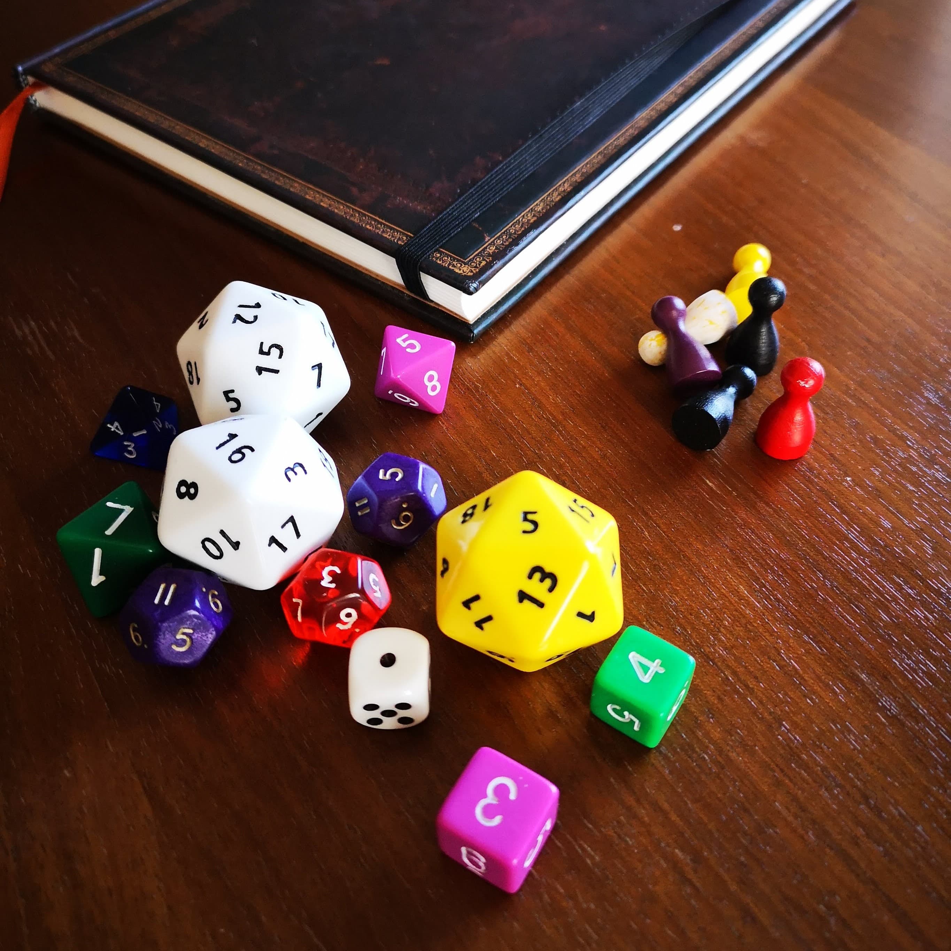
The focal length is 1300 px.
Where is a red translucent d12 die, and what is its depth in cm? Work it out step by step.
Position in the image: (335, 597)
Endpoints: (286, 617), (384, 577)
Apparent size = √((384 - 286)² + (617 - 577)²) = 106 px
Actual size ≈ 2.0 cm
Depth = focal length · actual size / apparent size = 1300 · 2.0 / 106 = 24.5 cm
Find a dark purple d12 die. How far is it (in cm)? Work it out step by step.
Position in the image: (175, 616)
Endpoints: (126, 645), (223, 587)
Apparent size = √((223 - 126)² + (645 - 587)²) = 113 px
Actual size ≈ 2.1 cm
Depth = focal length · actual size / apparent size = 1300 · 2.1 / 113 = 24.2 cm
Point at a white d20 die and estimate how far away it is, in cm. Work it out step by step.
Position in the image: (248, 497)
Endpoints: (159, 507), (339, 490)
Apparent size = √((339 - 159)² + (507 - 490)²) = 181 px
Actual size ≈ 3.5 cm
Depth = focal length · actual size / apparent size = 1300 · 3.5 / 181 = 25.1 cm
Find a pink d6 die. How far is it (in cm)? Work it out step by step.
Position in the image: (496, 819)
Endpoints: (489, 880), (506, 756)
Apparent size = √((506 - 489)² + (880 - 756)²) = 125 px
Actual size ≈ 2.1 cm
Depth = focal length · actual size / apparent size = 1300 · 2.1 / 125 = 21.8 cm
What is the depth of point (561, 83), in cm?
32.6
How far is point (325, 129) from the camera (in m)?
0.32
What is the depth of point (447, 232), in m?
0.29
